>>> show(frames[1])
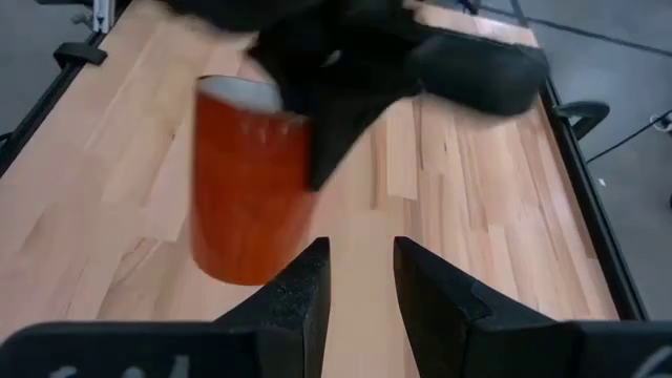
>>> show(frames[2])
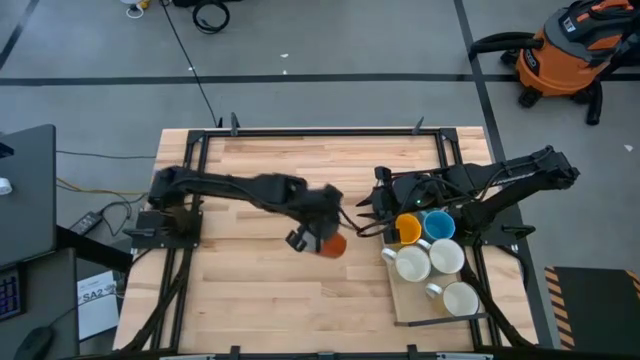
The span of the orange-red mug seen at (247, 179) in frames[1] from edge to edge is 7.3 cm.
